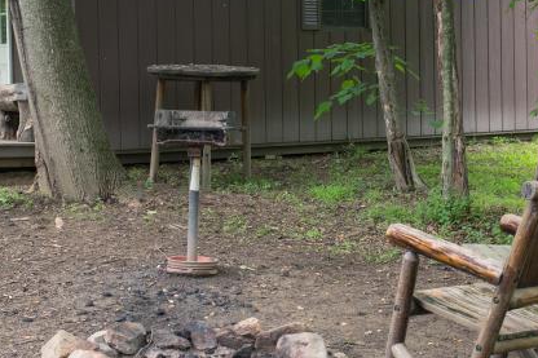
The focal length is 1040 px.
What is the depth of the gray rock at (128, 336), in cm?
497.7
